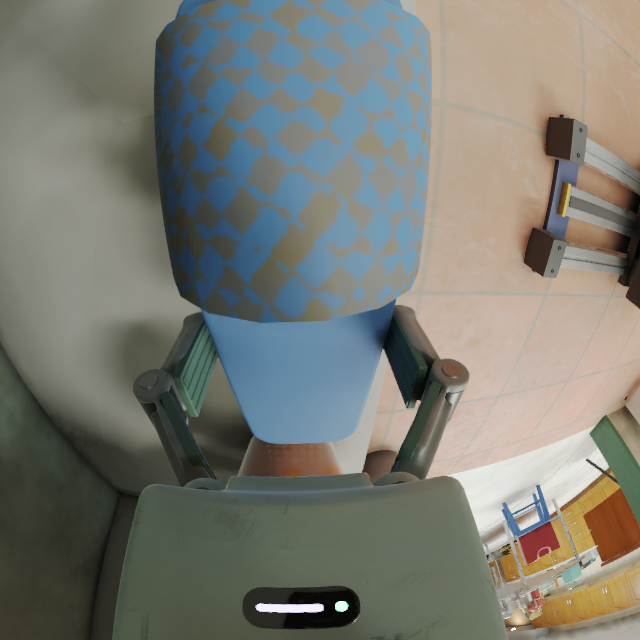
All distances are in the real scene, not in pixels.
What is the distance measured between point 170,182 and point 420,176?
0.07 metres

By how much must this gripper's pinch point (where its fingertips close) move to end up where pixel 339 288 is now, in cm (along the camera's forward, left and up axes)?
(-6.7, -1.4, 1.5)

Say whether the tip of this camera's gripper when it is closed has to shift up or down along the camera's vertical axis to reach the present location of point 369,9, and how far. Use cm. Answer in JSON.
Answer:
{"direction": "up", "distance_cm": 8.3}

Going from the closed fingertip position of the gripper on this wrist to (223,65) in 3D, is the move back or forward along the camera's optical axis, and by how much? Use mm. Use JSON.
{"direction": "back", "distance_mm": 90}

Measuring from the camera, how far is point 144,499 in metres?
0.04

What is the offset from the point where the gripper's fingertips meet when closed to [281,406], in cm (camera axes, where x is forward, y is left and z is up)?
(1.7, 1.1, -4.0)

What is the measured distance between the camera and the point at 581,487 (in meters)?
2.01

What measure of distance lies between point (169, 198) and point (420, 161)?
0.227 ft

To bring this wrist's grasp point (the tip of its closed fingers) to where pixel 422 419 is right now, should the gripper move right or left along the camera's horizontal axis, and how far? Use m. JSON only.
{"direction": "right", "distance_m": 0.040}

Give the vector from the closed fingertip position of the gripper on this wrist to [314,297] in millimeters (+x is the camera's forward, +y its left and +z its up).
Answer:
(-67, -8, 13)

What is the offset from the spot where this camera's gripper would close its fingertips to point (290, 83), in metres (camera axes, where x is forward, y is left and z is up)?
(-0.088, -0.003, 0.058)

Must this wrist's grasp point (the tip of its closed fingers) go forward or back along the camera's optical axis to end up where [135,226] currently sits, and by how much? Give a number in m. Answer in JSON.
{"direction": "forward", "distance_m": 0.042}

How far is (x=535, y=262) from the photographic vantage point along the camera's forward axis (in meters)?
0.40

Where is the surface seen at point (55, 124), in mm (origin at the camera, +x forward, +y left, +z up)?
(119, 203, 150)

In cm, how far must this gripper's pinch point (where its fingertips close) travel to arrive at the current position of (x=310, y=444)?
18.6

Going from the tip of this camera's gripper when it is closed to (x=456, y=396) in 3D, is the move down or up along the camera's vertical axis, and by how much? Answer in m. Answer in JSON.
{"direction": "down", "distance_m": 0.020}

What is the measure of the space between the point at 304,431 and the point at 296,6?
0.622 ft

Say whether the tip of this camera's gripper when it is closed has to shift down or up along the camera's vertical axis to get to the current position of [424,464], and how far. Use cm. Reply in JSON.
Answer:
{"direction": "down", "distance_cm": 3.5}

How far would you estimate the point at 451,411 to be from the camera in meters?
0.10

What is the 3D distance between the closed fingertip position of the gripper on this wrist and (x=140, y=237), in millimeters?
150
